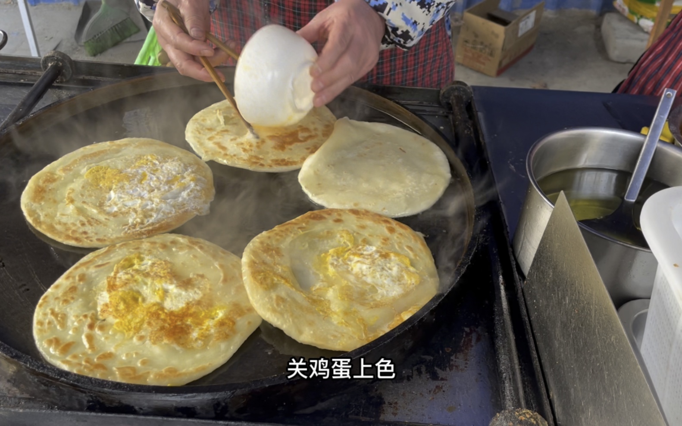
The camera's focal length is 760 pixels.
Q1. how far between the white ceramic bowl @ (274,78) and the metal ladle @ (627,206)
Round it.
A1. Approximately 41cm.

Q2. the camera and the metal ladle @ (627,206) less than 200cm apart? Reply YES or NO.
A2. YES

Q3. Given the metal handle @ (649,144) and the point at (421,139), return the one closer to the camera.
A3. The metal handle @ (649,144) is in front.

Q4. Compute the depth of the white ceramic bowl @ (274,78) in camera coordinates. Round it.
A4. Looks like 86cm.

Q5. the depth at the golden browned pancake @ (146,311)? Round it.
A5. I'd estimate 78cm.

Q6. Give me the direct distance from the metal handle @ (649,144) to the point at (342,224). Round it.
A6. Roughly 35cm in a straight line.

Q7. What's the camera's distance to the point at (78,122)? Round it.
A7. It's roughly 101cm from the lens.

Q8. Find the distance between the point at (342,224) and the camera. Round it.
A8. The point at (342,224) sits about 88cm away.

